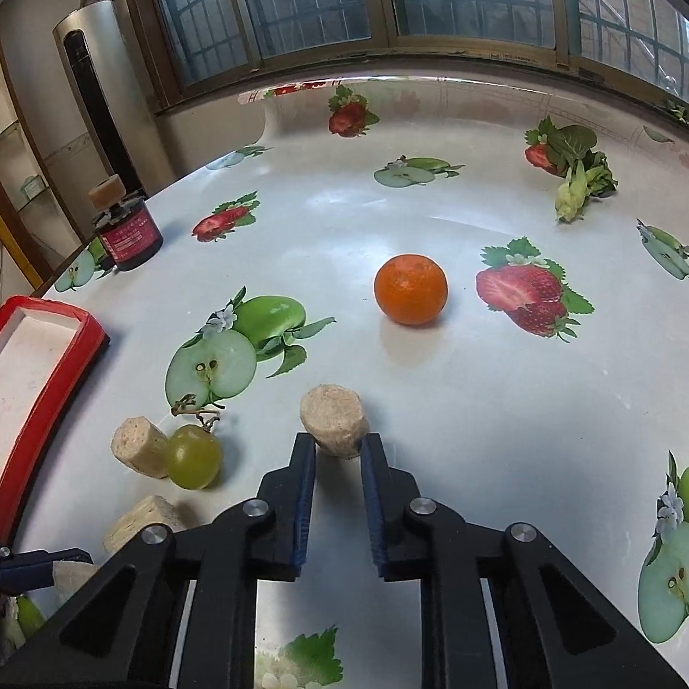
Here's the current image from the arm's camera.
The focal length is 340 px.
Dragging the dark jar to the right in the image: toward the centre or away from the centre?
toward the centre
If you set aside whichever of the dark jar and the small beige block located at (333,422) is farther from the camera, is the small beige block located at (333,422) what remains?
yes
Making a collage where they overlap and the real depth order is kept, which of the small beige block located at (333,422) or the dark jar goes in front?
the small beige block
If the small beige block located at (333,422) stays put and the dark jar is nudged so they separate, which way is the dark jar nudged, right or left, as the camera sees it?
left
